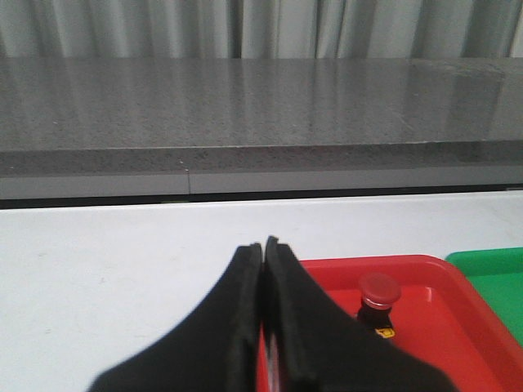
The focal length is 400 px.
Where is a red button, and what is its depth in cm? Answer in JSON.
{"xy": [380, 289], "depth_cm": 37.0}
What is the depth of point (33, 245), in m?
0.529
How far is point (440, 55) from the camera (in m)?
1.159
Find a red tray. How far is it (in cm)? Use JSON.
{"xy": [445, 326], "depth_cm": 43.4}
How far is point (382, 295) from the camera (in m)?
0.365
